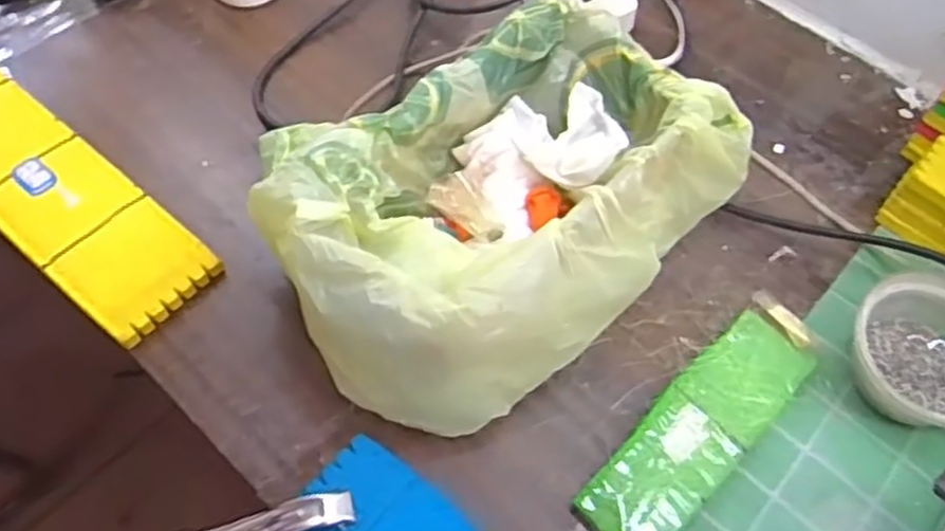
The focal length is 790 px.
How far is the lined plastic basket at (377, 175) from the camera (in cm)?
51.3
